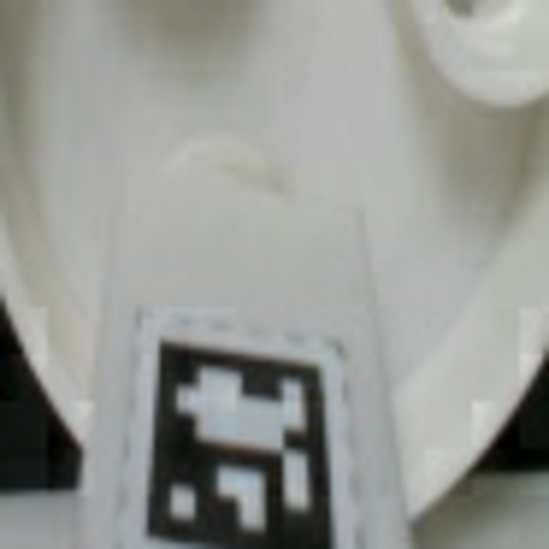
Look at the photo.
Question: How far away from the viewer does point 150,422 sit (millimetres)?
Answer: 111

Question: Give me the depth of point 185,339. Give it in millimetres.
Answer: 121

Question: How far do you reckon point 8,61 is from point 197,56 (millimetres)?
Answer: 32

Question: Which object has the greater depth, point 156,422 or point 197,56?
Answer: point 197,56

Question: How far does the camera sit from point 528,215 (millimetres)?
Answer: 161

Question: Say the depth of point 8,61. Give it in millimetres.
Answer: 153

Question: For this image, determine the depth of point 439,404. Give it in millimetres.
Answer: 161

